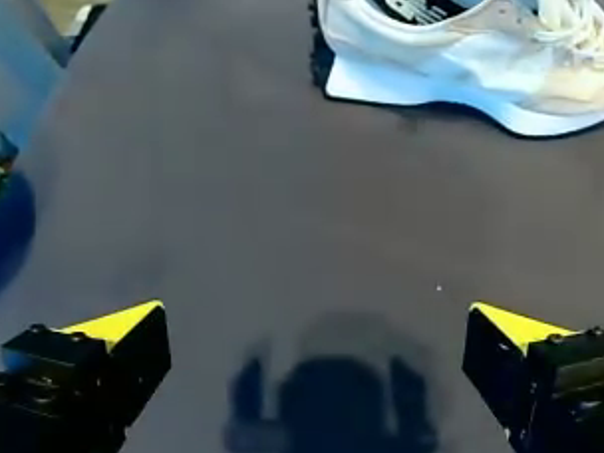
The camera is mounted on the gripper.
Length of the straight line joining the surface at x=245, y=372 and the surface at x=362, y=384?
A. 0.036 m
B. 0.078 m
C. 0.053 m
D. 0.116 m
B
Length of the straight line joining the surface at x=467, y=167 and the surface at x=227, y=169?
A. 0.590 m
B. 1.060 m
C. 0.328 m
D. 0.182 m
D
Length of the straight line joining the surface at x=408, y=207 and the surface at x=310, y=362?
A. 0.127 m
B. 0.205 m
A
What's the distance to the surface at x=467, y=167 from the camera position?
A. 0.292 m
B. 0.101 m
C. 0.172 m
A
Is the surface at x=227, y=169 or is the surface at x=245, y=372 the farther one from the camera?
A. the surface at x=227, y=169
B. the surface at x=245, y=372
A
